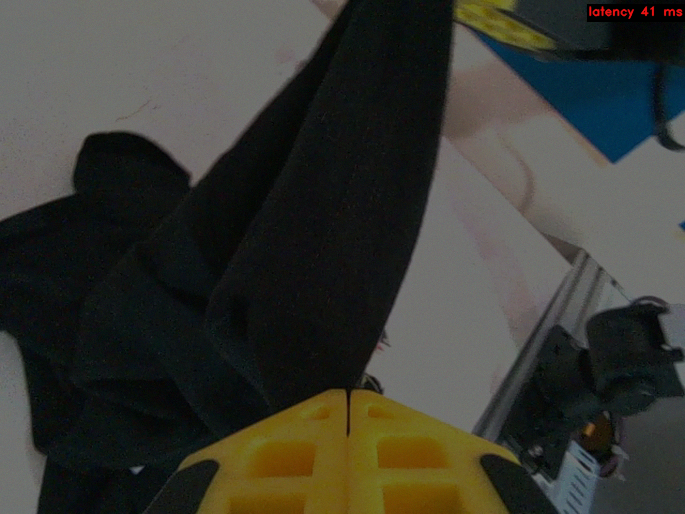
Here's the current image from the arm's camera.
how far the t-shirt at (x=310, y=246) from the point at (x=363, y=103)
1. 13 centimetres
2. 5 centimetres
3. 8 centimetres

2.

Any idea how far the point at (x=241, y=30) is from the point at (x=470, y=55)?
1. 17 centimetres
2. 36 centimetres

2.

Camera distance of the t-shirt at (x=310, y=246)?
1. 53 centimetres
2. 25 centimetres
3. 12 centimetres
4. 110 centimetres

3.

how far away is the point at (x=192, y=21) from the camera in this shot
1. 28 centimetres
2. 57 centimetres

2.

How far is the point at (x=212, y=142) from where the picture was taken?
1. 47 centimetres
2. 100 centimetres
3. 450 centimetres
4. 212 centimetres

1.

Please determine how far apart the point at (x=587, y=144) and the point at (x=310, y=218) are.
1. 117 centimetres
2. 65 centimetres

2.

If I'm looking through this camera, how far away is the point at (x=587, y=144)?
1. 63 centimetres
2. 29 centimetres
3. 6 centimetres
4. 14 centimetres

1.

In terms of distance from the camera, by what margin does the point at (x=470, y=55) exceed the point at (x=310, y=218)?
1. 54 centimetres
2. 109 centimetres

1.

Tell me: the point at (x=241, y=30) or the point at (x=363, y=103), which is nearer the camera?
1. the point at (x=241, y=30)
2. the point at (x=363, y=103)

2.

